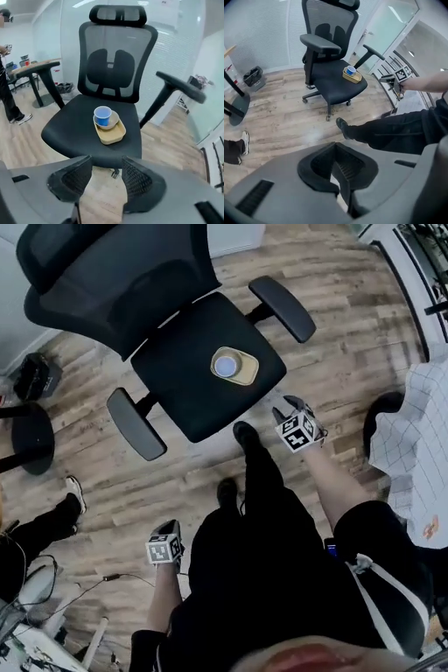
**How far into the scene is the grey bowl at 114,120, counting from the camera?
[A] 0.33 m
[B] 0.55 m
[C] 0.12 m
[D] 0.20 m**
A

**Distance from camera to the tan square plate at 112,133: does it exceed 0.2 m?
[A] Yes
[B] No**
A

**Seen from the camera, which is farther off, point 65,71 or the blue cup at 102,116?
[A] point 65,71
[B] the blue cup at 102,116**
A

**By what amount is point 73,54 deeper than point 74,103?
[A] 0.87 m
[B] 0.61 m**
B

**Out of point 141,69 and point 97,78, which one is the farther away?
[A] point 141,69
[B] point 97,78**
B

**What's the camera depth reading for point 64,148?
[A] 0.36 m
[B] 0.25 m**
B

